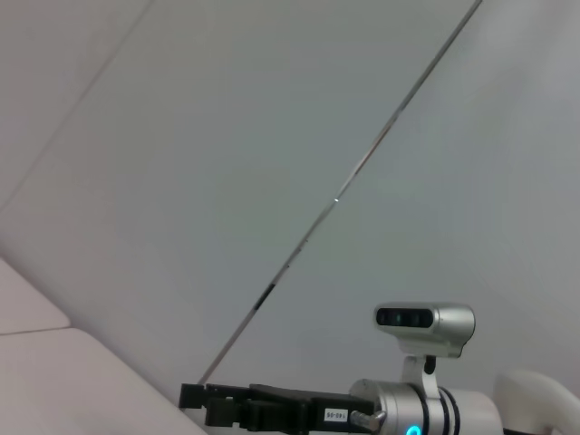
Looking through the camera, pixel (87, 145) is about 761 millimeters away.
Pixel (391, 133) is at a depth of 700 millimeters.
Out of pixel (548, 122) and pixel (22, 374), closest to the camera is pixel (22, 374).
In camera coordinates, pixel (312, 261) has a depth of 695 millimeters.
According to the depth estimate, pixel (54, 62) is 779 millimeters from the camera.
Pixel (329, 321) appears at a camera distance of 683 millimeters.
